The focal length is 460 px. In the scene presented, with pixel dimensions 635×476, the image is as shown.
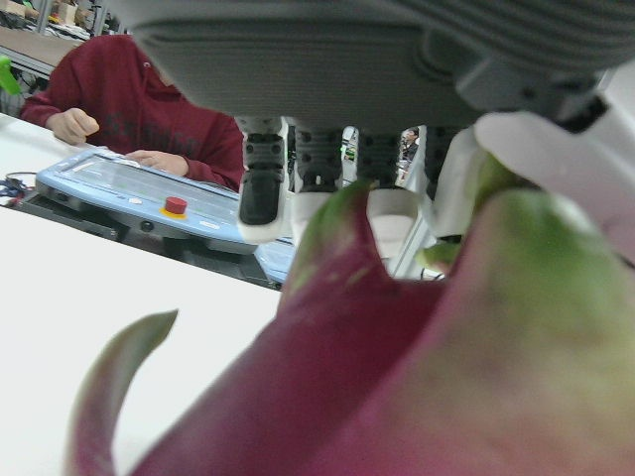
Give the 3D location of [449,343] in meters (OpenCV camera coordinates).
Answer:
(0.022, 0.019, 0.079)

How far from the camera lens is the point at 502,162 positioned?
3.52 inches

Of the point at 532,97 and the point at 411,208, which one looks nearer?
the point at 532,97

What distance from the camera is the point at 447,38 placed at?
0.073 m

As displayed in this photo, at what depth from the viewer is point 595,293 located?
77 millimetres

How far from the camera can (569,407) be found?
0.071m

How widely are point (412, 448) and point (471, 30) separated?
0.063m

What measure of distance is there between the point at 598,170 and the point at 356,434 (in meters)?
0.060

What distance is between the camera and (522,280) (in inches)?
3.13

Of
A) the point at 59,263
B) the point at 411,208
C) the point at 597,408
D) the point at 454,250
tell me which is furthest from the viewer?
the point at 59,263

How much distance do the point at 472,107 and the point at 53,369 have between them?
33.8 centimetres

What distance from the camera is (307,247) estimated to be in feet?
0.371

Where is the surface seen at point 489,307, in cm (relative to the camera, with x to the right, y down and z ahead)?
(2.9, 1.2, 7.9)

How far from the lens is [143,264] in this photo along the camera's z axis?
509 mm

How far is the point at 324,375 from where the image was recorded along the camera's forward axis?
8.1 cm

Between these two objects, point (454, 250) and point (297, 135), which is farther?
point (297, 135)

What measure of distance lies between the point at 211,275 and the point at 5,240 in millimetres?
208

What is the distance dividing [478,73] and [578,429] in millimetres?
58

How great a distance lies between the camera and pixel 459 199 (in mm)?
119

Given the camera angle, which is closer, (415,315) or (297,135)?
(415,315)

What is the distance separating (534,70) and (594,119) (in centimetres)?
1.7

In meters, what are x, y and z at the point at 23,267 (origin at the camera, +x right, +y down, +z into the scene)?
(-0.265, 0.028, 0.410)

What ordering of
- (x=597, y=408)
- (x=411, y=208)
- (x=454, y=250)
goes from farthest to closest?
(x=411, y=208)
(x=454, y=250)
(x=597, y=408)
